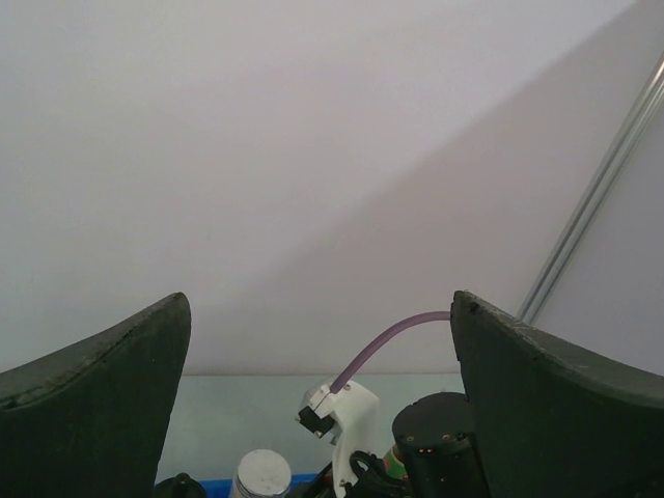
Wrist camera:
range to the spot at pixel (606, 341) (mm): 827
distance camera to the spot at pixel (525, 457) (mm): 97
the spot at pixel (219, 177) camera distance (mm): 613
the spot at pixel (239, 252) distance from viewpoint (mm): 680
the spot at pixel (21, 472) distance from viewpoint (mm): 64
